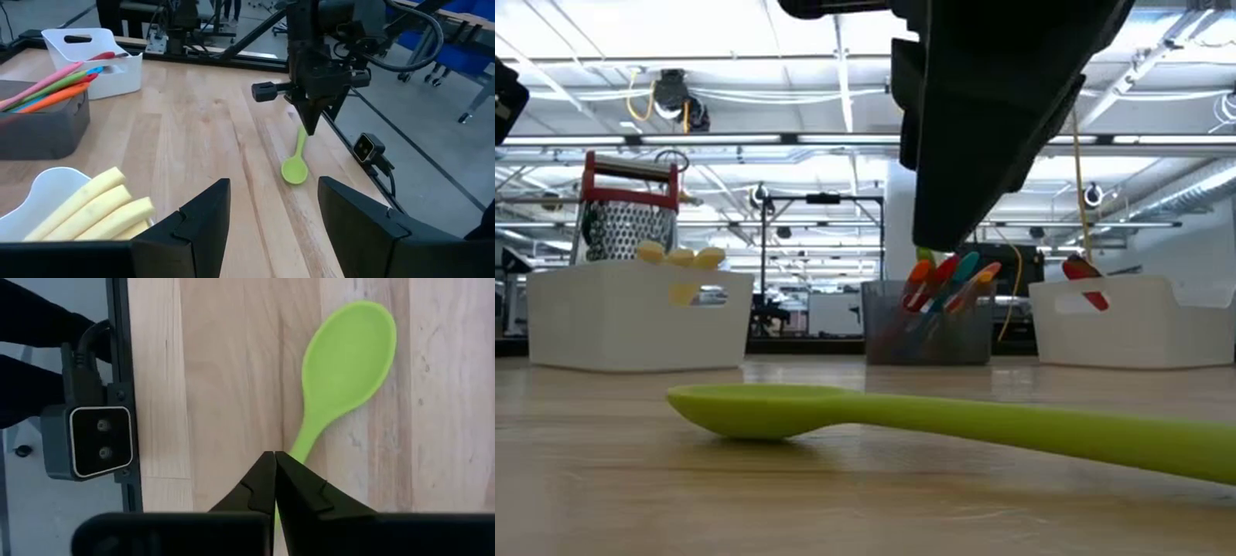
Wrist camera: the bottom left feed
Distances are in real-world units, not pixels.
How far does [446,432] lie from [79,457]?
214 mm

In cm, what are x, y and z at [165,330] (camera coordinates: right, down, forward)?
(-6.1, -6.5, 18.5)

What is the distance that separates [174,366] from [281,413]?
0.287 feet

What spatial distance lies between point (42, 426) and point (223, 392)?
0.115 meters

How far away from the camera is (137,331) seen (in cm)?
19.2

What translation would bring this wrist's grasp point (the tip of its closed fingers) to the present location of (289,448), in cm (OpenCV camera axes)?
(1.6, 0.1, 5.5)

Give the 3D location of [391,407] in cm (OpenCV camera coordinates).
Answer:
(8.3, -0.7, 14.4)

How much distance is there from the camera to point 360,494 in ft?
0.502

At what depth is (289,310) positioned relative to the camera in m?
0.158

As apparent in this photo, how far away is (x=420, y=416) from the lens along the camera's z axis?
140 mm

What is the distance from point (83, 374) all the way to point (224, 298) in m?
0.108

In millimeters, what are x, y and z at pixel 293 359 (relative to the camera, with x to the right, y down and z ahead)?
(29, -38, 159)

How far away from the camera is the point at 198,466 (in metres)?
0.186

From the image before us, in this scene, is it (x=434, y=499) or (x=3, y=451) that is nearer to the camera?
(x=434, y=499)

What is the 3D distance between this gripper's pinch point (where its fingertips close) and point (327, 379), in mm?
64

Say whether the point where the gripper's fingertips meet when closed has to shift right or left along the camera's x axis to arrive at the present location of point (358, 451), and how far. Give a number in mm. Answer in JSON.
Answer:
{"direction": "right", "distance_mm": 57}

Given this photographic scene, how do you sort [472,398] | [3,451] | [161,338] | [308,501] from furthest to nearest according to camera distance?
[3,451], [161,338], [472,398], [308,501]

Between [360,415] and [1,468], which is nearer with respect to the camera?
[360,415]

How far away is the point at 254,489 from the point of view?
0.228 ft

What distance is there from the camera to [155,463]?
0.197 m

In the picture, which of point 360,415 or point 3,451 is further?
point 3,451

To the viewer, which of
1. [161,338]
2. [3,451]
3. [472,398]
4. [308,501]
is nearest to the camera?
[308,501]

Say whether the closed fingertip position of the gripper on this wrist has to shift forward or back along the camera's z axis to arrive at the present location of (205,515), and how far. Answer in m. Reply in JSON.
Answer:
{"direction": "back", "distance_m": 0.074}

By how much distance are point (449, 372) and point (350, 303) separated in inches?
2.60

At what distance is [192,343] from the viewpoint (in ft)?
0.589

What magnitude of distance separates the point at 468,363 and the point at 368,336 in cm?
5.4

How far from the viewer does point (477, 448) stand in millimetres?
133
